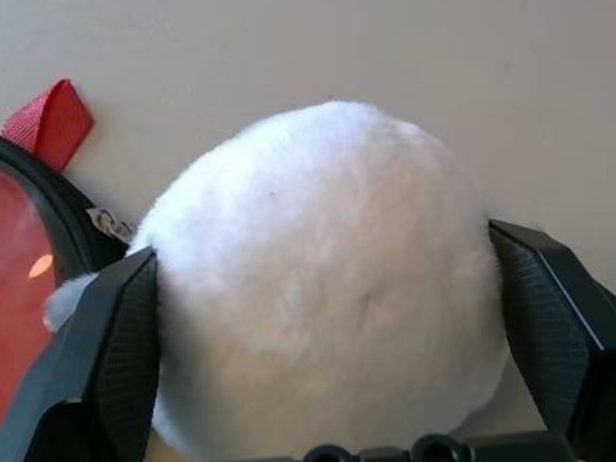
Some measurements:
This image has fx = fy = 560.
Please verify whether the lens is less than 7 cm from the plush at (325,293).
Answer: No
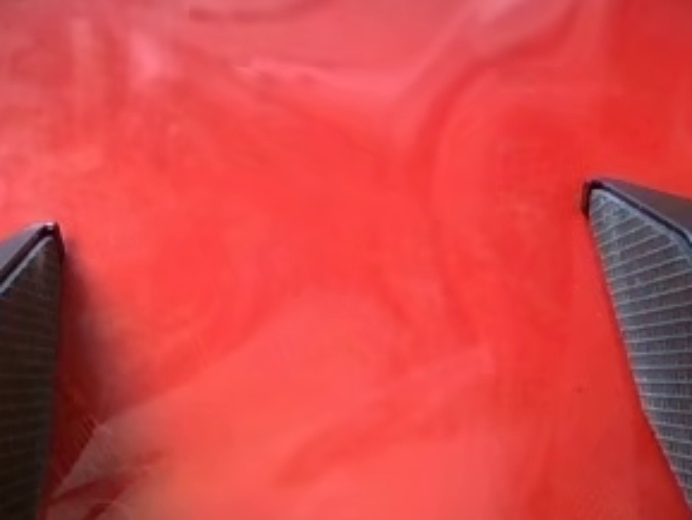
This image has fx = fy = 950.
Please verify whether the lens is less than 9.4 cm from the paddle at (393,207).
Answer: No
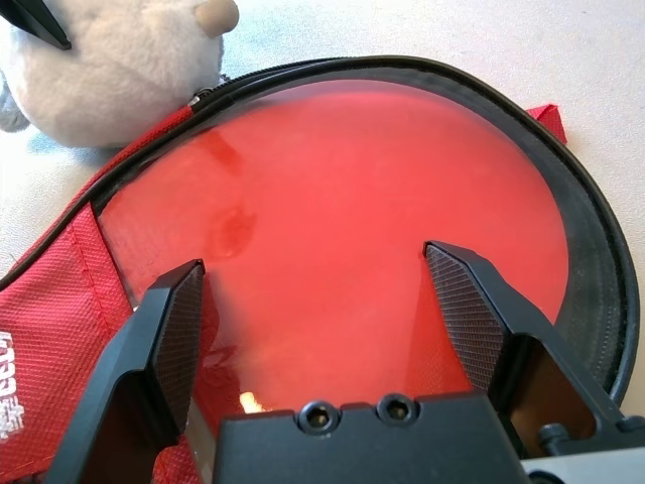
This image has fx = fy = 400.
Please verify whether the lens is less than 30 cm from the surface at (132,297).
Answer: Yes
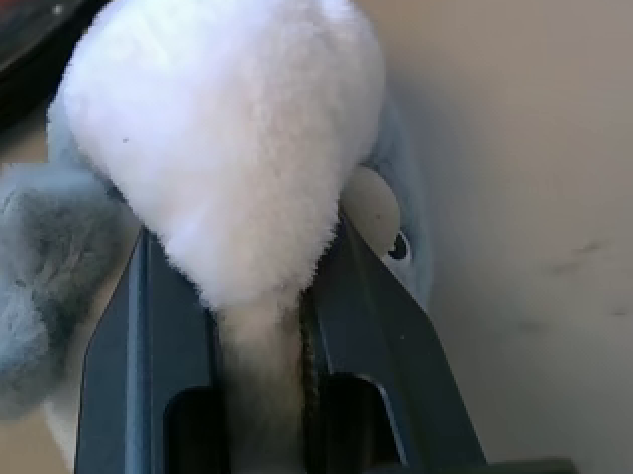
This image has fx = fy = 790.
Please verify whether the lens is less than 7.4 cm from the surface at (541,440).
Answer: No
